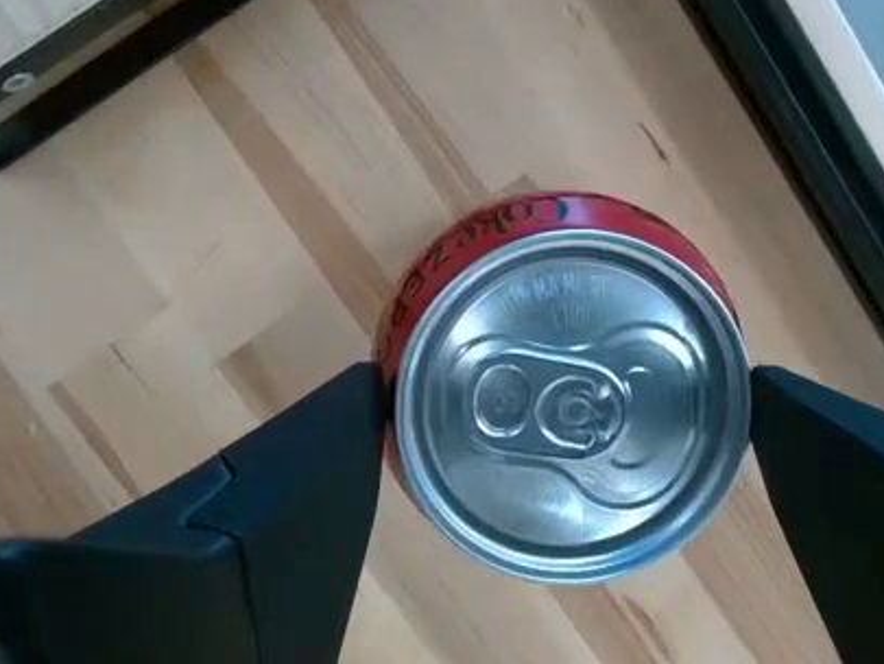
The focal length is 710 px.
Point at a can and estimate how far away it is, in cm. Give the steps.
Position in the image: (559, 350)
Opposite edges: (540, 192), (590, 582)
Span in the image = √((590 − 540)² + (582 − 192)²) = 393 px
Real span ≈ 6.2 cm
Depth = focal length × real span / span in the image = 710 × 6.2 / 393 = 11.2 cm
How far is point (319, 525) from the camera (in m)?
0.075
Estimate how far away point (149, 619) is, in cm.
4.6
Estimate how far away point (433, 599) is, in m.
0.236
